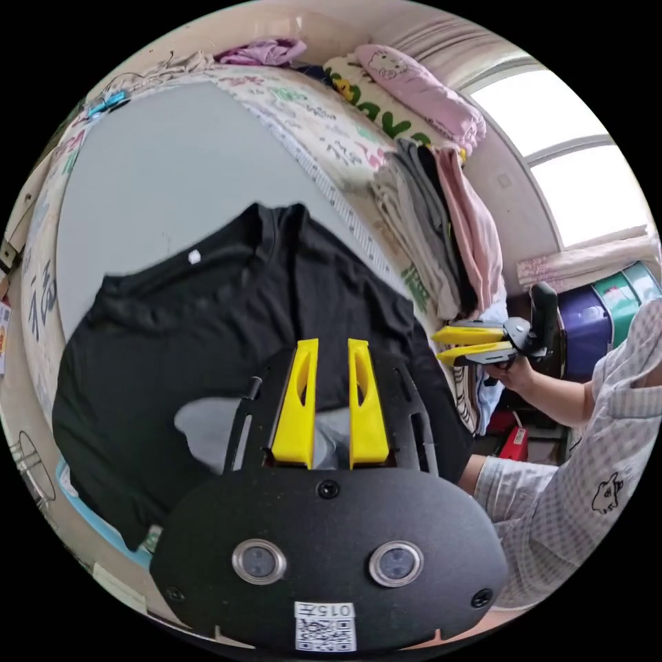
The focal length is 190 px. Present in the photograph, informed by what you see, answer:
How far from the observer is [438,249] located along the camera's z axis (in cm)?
35.0

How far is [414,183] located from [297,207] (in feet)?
0.844

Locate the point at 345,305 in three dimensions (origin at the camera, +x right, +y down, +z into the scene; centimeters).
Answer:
(1.9, -4.4, 26.0)

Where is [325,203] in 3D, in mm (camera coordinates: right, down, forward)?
(-12, -228, 281)

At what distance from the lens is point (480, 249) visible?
319mm

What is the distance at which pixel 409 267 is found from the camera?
0.372 metres

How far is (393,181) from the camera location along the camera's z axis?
0.310m

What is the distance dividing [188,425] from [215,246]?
196 millimetres

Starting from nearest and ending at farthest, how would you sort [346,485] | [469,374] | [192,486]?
[346,485] < [192,486] < [469,374]

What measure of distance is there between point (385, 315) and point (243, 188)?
28.7 cm

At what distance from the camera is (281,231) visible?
0.221 m

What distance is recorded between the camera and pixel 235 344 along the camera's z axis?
0.617ft

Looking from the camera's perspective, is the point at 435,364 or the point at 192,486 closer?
the point at 192,486

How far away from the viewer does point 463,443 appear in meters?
0.386

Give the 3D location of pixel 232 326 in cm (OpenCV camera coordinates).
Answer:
(-10.5, -1.2, 18.8)

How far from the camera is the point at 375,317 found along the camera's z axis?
0.925ft

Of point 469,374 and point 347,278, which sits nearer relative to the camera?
point 347,278

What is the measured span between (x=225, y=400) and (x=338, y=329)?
0.520ft

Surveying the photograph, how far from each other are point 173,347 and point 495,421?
1555 mm

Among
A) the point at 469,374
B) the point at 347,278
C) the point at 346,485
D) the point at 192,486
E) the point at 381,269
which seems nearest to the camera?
the point at 346,485

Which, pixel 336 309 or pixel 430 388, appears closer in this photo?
pixel 336 309

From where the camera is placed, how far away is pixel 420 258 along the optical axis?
370mm

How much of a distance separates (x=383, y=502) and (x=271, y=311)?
0.203 m
